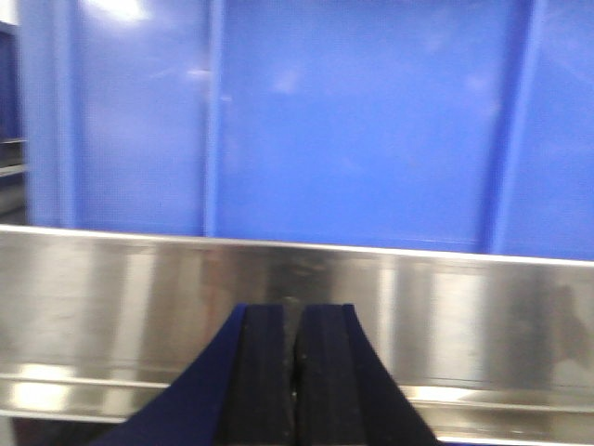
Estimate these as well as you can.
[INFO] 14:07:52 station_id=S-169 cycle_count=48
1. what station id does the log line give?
S-169
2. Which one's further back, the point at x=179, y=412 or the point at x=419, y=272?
The point at x=419, y=272.
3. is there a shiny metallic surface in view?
yes, there is
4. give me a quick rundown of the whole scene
Dark gripper fingers point up from the bottom centre, in front of a shiny, brushed-looking metal surface. Behind that, blue panels with vertical ridges fill most of the upper part of the view. The picture is a bit blurry.
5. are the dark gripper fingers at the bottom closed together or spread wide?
closed together
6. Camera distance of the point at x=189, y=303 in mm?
215 millimeters from the camera.
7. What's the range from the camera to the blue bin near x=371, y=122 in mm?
212 millimeters.
